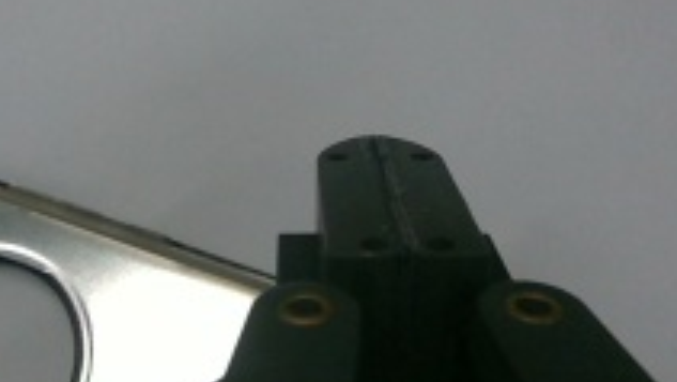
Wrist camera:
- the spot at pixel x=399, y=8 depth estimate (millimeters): 197
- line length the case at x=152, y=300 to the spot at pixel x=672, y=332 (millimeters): 116
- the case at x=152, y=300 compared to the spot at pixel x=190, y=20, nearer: case at x=152, y=300
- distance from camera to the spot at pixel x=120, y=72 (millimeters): 189
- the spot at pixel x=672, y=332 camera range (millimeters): 156
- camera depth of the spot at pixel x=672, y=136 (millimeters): 178
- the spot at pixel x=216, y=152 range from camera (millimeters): 177
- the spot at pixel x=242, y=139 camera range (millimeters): 179
